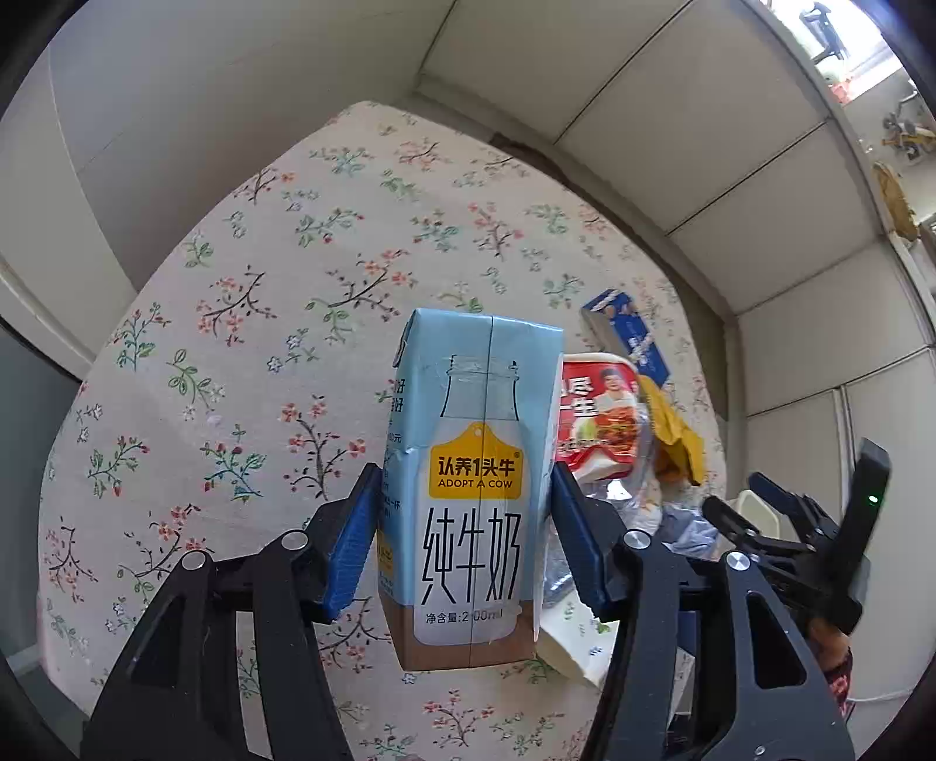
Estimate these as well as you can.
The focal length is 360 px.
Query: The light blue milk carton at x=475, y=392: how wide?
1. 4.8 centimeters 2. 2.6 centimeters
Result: 1
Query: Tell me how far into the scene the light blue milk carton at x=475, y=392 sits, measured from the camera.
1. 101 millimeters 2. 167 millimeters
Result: 1
